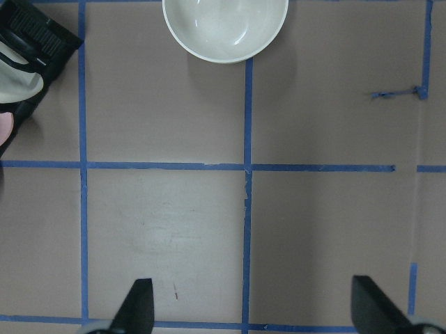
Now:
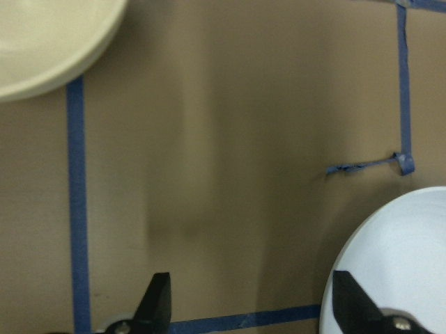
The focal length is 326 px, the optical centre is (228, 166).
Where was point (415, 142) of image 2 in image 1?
[430, 80]
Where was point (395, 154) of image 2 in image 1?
[416, 86]
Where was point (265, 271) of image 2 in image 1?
[333, 145]
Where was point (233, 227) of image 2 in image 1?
[318, 121]
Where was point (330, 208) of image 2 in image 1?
[373, 115]
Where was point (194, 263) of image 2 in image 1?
[297, 137]
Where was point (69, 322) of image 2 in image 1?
[241, 157]
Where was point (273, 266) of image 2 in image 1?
[338, 143]
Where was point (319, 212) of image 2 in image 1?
[366, 117]
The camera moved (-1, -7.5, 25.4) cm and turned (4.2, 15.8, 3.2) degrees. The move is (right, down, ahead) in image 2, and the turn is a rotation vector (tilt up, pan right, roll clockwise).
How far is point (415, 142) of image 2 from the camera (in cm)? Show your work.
In image 1: (430, 80)
Lens distortion: small
Corrected for the turn = (430, 80) rotated by (-4.2, -15.8, -3.2) degrees = (316, 106)
Disparity in x = 316 - 415 = -99 px
Pixels from centre = 316 - 228 = 88 px
Depth = (focal length * move right - pixels from centre * move ahead) / disparity = (326 * (-1) - 88 * 25.4) / (-99) = (-326 - 2235.2) / (-99) = -2561.2 / (-99) = 25.9 cm
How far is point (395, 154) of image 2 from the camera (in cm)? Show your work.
In image 1: (416, 86)
Lens distortion: small
Corrected for the turn = (416, 86) rotated by (-4.2, -15.8, -3.2) degrees = (305, 111)
Disparity in x = 305 - 395 = -90 px
Pixels from centre = 305 - 228 = 77 px
Depth = (focal length * move right - pixels from centre * move ahead) / disparity = (326 * (-1) - 77 * 25.4) / (-90) = (-326 - 1955.8) / (-90) = -2281.8 / (-90) = 25.4 cm
